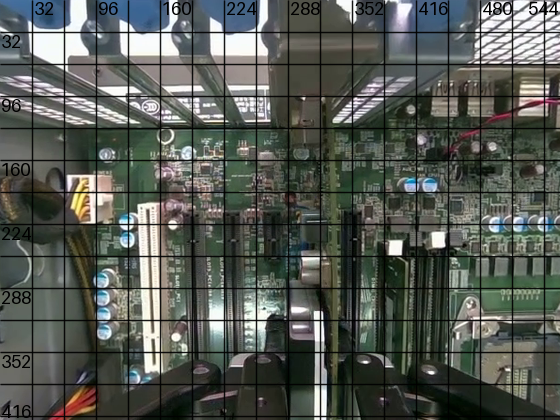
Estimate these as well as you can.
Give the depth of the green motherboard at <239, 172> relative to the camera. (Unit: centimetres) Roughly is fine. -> Roughly 19 cm
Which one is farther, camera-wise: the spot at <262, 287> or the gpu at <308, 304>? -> The spot at <262, 287>
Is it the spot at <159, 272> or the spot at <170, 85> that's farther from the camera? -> The spot at <159, 272>
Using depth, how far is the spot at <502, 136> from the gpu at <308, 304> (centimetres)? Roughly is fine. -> Roughly 15 cm
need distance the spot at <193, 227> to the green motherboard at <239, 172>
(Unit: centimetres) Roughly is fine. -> Roughly 4 cm
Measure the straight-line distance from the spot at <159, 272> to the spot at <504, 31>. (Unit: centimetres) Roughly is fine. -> Roughly 17 cm
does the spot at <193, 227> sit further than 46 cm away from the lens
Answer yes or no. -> No
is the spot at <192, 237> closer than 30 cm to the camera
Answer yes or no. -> Yes
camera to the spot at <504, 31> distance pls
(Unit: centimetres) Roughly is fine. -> Roughly 12 cm
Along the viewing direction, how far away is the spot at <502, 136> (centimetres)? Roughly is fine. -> Roughly 19 cm
